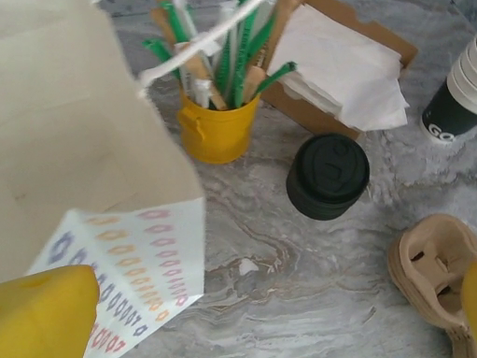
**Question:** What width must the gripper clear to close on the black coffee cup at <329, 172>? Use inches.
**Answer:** 3.3 in

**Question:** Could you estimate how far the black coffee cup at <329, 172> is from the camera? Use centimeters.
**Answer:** 41.2 cm

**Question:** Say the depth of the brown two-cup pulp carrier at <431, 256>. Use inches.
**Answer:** 17.1 in

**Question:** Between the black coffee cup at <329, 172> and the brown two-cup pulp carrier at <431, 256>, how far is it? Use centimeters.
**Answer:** 16.3 cm

